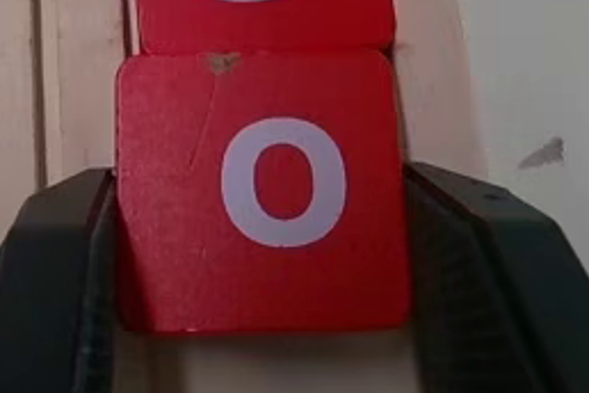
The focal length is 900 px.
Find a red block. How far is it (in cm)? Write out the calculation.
Position in the image: (261, 197)
Opposite edges: (120, 195), (403, 189)
Span in the image = √((403 - 120)² + (195 - 189)²) = 283 px
Physical span ≈ 2.7 cm
Distance = focal length × physical span / span in the image = 900 × 2.7 / 283 = 8.6 cm
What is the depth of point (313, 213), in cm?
8.6
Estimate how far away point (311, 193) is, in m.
0.086
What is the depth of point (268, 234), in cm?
8.5
